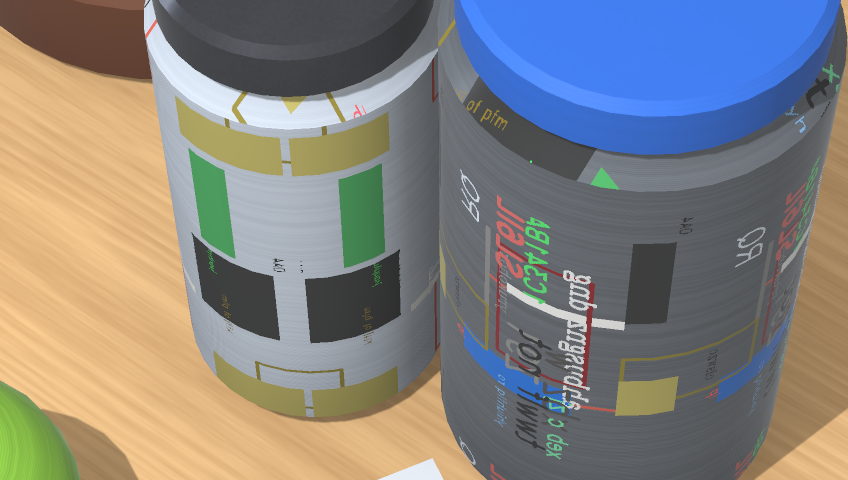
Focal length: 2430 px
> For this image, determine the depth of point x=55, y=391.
around 22.4 inches
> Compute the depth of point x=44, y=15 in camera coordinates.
around 24.0 inches
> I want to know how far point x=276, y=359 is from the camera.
around 21.3 inches
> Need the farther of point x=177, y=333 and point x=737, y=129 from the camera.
point x=177, y=333
